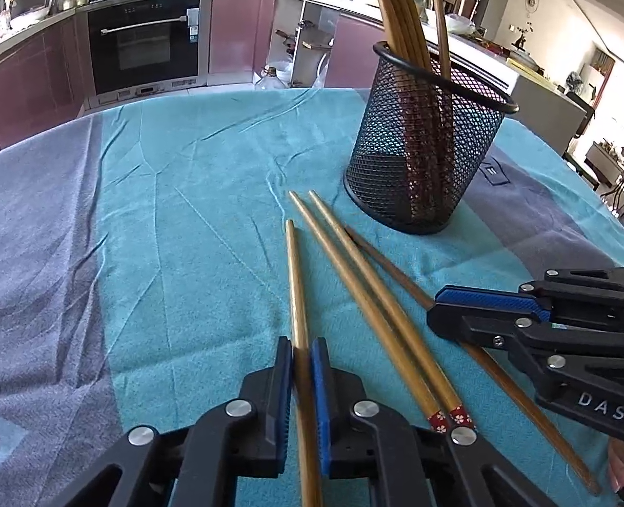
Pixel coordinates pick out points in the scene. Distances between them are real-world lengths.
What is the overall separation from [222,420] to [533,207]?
12.18 inches

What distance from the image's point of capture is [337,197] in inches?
7.59

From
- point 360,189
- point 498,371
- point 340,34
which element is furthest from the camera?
point 340,34

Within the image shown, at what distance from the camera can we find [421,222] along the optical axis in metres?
0.180

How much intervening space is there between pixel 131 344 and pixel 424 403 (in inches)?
4.86

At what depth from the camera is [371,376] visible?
0.401 ft

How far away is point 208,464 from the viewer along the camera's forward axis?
0.175 ft

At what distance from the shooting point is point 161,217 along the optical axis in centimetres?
15.5

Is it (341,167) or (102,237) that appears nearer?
(102,237)

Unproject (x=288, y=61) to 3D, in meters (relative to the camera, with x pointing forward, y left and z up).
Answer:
(1.595, 0.127, 1.123)

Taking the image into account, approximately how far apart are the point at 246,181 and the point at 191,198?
36 millimetres

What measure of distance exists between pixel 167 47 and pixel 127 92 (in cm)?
41.0

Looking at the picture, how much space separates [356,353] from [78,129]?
10.16 inches

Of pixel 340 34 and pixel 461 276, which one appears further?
pixel 340 34

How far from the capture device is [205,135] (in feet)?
0.695

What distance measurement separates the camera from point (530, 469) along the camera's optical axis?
0.316ft

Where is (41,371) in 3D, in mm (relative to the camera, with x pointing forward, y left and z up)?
(89, 114, -49)

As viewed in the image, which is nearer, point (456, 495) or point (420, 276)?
point (456, 495)

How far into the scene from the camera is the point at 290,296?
0.140 m

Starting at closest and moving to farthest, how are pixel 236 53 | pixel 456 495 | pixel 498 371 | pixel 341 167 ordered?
pixel 456 495
pixel 498 371
pixel 341 167
pixel 236 53

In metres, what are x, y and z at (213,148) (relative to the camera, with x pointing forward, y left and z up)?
(0.204, 0.068, 0.074)

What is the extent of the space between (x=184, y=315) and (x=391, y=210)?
125 millimetres

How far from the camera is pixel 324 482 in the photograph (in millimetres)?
91
